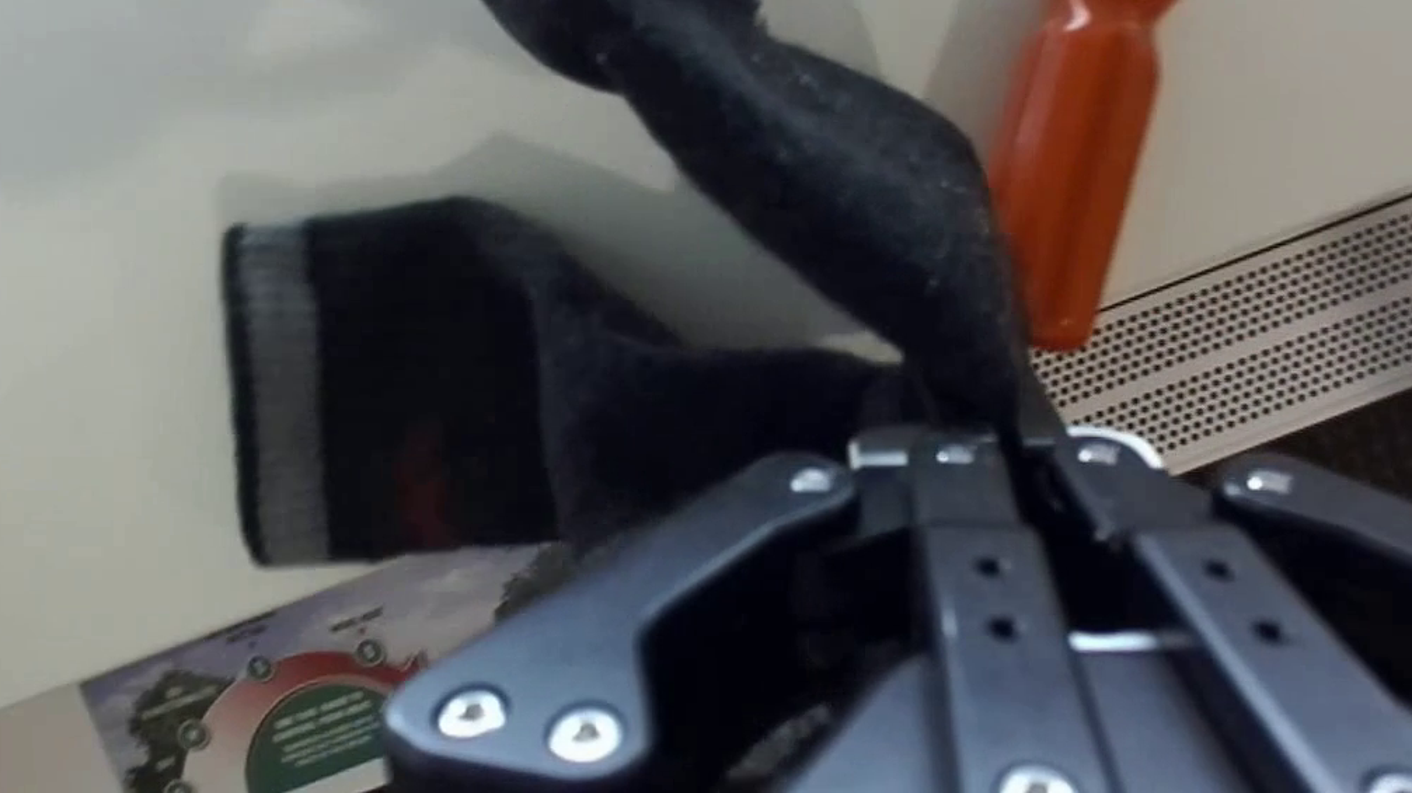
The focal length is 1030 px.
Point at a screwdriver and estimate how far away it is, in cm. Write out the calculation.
Location: (1083, 136)
Opposite edges: (1023, 44), (1158, 81)
Span in pixels = √((1158 − 1023)² + (81 − 44)²) = 140 px
Physical span ≈ 3.0 cm
Distance = focal length × physical span ÷ span in pixels = 1030 × 3.0 ÷ 140 = 22.1 cm
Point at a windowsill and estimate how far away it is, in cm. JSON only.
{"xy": [59, 388], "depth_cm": 22.6}
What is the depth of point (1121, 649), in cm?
9.5
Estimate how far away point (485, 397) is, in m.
0.222
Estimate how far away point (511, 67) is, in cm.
23.1
